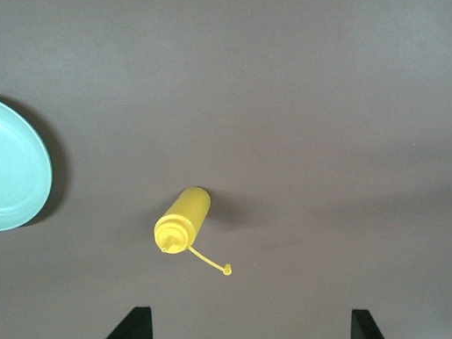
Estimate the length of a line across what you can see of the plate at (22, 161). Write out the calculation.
Physical span ≈ 15.6 cm
Opposite edges: (22, 117), (22, 224)
Span in pixels = 224 - 117 = 107 px
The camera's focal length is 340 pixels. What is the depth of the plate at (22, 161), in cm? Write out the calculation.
Distance from the camera = focal length × physical span / span in pixels = 340 × 15.6 / 107 = 49.6 cm
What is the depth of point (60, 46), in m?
0.459
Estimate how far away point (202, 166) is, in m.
0.513
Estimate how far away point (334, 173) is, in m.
0.526
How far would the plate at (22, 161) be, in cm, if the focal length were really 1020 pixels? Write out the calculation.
Distance from the camera = focal length × physical span / span in pixels = 1020 × 15.6 / 107 = 148.7 cm
